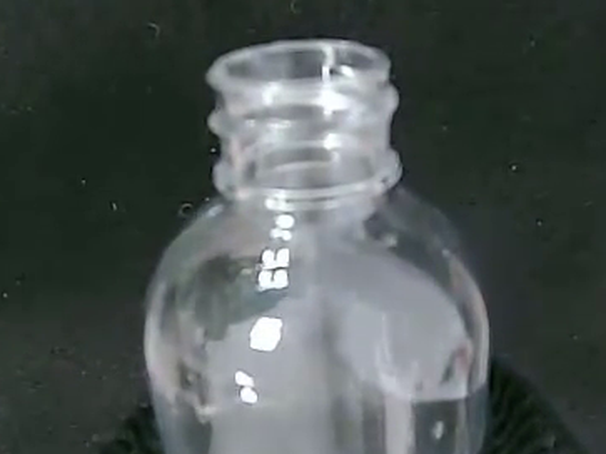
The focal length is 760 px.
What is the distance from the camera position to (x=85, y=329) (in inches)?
8.12

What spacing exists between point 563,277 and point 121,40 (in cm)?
11.5

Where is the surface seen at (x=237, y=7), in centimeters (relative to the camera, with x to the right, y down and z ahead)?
(-1.3, -4.6, 16.5)

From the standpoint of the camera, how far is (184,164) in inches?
7.14

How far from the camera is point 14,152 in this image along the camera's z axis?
0.612ft

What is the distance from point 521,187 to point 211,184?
0.073 m

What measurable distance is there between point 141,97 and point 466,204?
78 millimetres

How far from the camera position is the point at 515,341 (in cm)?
18.9

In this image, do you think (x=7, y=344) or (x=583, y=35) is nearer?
(x=583, y=35)

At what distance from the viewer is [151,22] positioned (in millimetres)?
169

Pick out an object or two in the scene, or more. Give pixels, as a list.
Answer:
- open bottle (308, 271)

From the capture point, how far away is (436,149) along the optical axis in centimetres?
17.2

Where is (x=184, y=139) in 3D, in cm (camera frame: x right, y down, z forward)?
(-2.7, -2.0, 17.9)

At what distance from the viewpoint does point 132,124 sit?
179mm

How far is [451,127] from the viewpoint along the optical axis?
169mm

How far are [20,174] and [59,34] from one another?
36 mm
